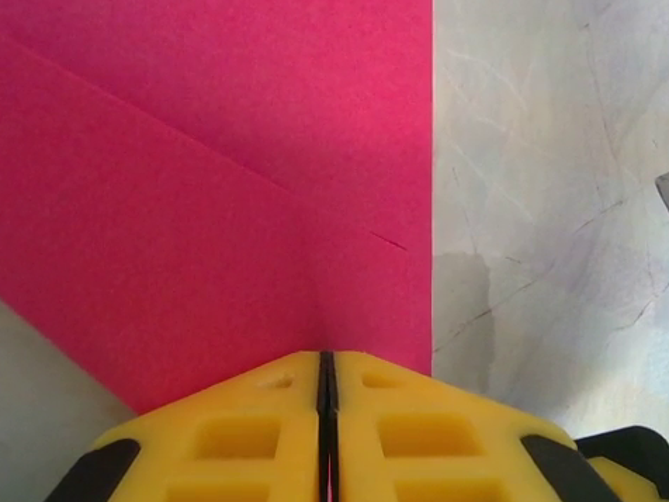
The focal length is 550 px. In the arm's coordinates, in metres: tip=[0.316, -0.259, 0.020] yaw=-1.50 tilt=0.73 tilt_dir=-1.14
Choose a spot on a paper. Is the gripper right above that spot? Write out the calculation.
Paper: pixel (156, 123)
Going straight down, the gripper lands at: (318, 373)
Error right in the picture ≈ -0.026 m
Error up in the picture ≈ 0.046 m
Picture right, in the arm's axes = (cos(yaw), sin(yaw)) = (cos(-1.50), sin(-1.50)) = (0.071, -0.997)
Picture up, in the arm's axes = (-sin(yaw), cos(yaw)) = (0.997, 0.071)
Move = error right × picture right + error up × picture up = -0.026 × (0.071, -0.997) + 0.046 × (0.997, 0.071) = (0.044, 0.029) m
New position = tip + move = (0.316, -0.259) + (0.044, 0.029) = (0.360, -0.230) m
Distance to move = √(0.044² + 0.029²) = 0.053 m
Lined up (within 0.02 m)? 0.053 ≥ 0.02, so no
